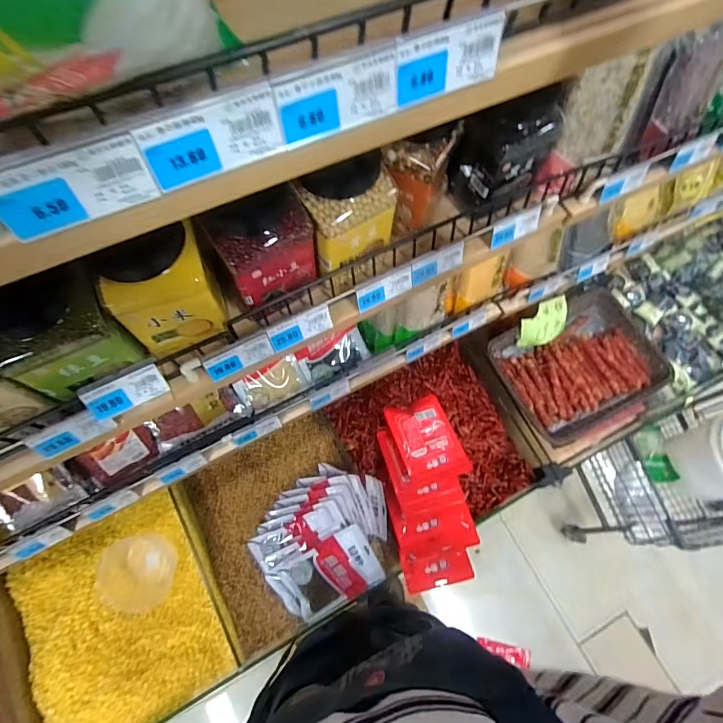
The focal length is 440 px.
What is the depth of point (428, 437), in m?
0.990
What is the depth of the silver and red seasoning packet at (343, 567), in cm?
96.9
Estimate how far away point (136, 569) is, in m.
0.956
